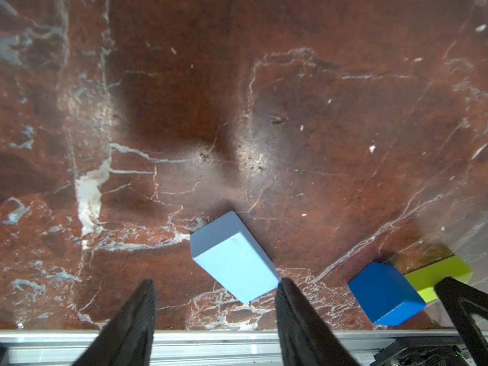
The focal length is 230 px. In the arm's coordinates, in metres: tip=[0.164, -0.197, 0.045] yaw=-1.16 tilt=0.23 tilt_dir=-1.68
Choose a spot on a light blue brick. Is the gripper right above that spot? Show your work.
Light blue brick: pixel (234, 258)
Where the gripper would land: (206, 237)
Offset right in the picture ≈ 0.014 m
Offset up in the picture ≈ -0.014 m
Picture right, in the arm's axes = (cos(yaw), sin(yaw)) = (cos(-1.16), sin(-1.16)) = (0.399, -0.917)
Picture up, in the arm's axes = (-sin(yaw), cos(yaw)) = (0.917, 0.399)
Move = offset right × picture right + offset up × picture up = 0.014 × (0.399, -0.917) + (-0.014) × (0.917, 0.399) = (-0.007, -0.018) m
Target = tip + move = (0.164, -0.197) + (-0.007, -0.018) = (0.157, -0.215) m
Length of the move = √((-0.007)² + (-0.018)²) = 0.019 m
Lined up (within 0.02 m)? 0.019 < 0.02, so yes
